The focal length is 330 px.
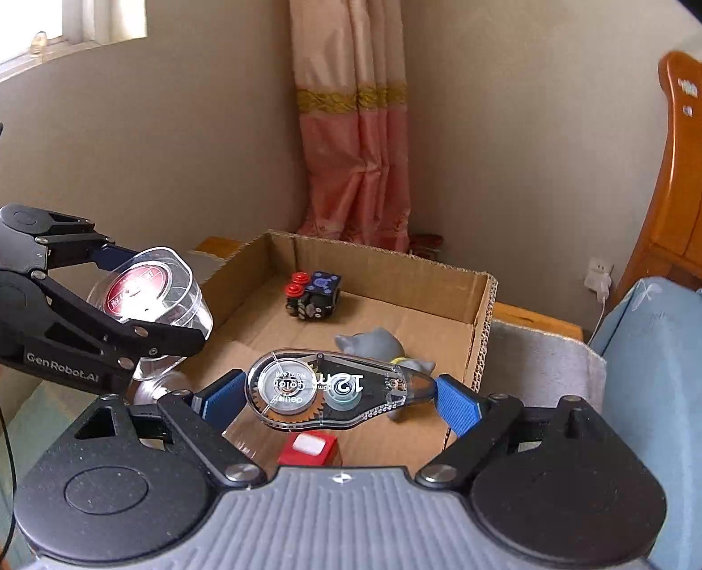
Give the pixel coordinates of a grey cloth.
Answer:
(541, 364)

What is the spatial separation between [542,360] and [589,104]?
769 mm

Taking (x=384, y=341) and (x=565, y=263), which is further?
(x=565, y=263)

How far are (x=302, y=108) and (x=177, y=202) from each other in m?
0.34

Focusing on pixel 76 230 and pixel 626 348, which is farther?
pixel 626 348

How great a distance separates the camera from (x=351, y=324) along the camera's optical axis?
332mm

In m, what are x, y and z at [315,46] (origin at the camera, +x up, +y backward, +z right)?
(0.472, -0.531, -0.066)

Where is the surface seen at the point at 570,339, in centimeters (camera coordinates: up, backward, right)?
(-5.9, -31.1, 24.6)

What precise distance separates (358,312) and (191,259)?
0.903ft

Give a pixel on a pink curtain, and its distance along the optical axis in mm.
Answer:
(353, 127), 634 mm

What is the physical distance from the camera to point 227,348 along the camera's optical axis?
0.30 m

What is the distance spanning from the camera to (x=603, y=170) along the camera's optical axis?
0.68 meters

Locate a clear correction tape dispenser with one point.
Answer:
[331,395]

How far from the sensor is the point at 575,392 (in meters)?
0.26

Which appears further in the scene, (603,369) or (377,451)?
(603,369)

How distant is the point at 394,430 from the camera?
0.769 ft

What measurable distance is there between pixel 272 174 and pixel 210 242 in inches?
11.09

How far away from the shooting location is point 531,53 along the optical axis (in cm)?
61.3

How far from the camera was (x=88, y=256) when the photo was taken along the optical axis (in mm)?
165

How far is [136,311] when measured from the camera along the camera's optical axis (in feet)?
0.52
